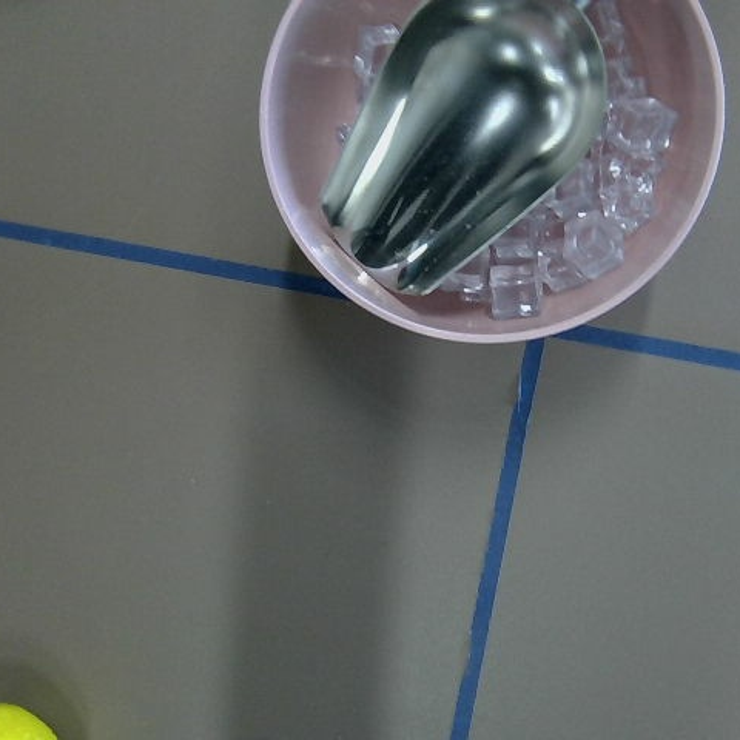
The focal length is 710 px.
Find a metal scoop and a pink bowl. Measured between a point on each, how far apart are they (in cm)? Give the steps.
Metal scoop: at (483, 108), depth ≈ 31.8 cm
Pink bowl: at (309, 84), depth ≈ 34.3 cm
Gap in the image plane ≈ 8.5 cm
Depth gap = 34.3 - 31.8 = 2.5 cm
Distance = sqrt(gap in the image plane^2 + depth gap^2) = sqrt(8.5^2 + 2.5^2) = 8.9 cm
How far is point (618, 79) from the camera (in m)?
0.348
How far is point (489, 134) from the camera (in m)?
0.321
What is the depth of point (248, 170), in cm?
41.2
